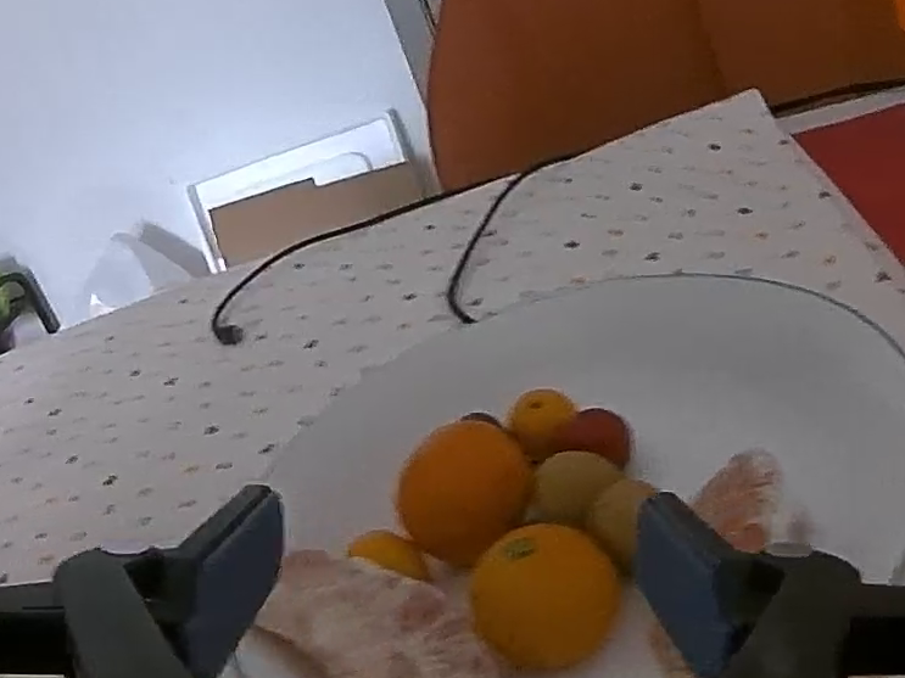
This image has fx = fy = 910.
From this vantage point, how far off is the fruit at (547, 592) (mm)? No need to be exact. 215 mm
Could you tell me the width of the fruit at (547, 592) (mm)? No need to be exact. 38 mm
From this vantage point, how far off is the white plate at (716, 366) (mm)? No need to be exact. 294 mm
